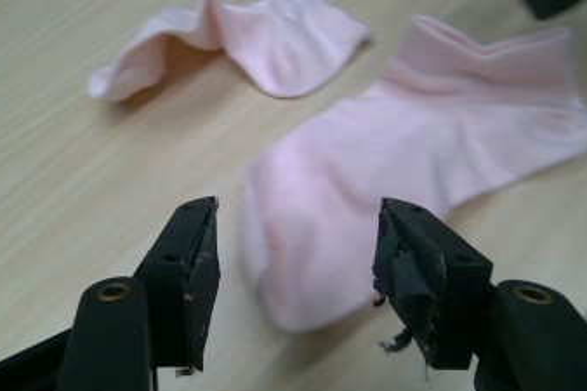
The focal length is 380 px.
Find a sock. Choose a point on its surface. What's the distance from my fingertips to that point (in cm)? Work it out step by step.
Where the fingertips would meet: at (298, 233), depth ≈ 11.4 cm
Sock: at (419, 157), depth ≈ 16.7 cm
Ahead = object depth − fingertip depth = 16.7 − 11.4 = 5.3 cm
Right of the fingertips ≈ 5.9 cm
Down from the fingertips ≈ -3.0 cm
Distance = √(ahead² + right² + down²) = √(5.3² + 5.9² + (-3.0)²) = 8.5 cm
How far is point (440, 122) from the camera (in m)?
0.18
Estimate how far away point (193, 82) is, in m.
0.22
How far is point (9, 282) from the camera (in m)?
0.17
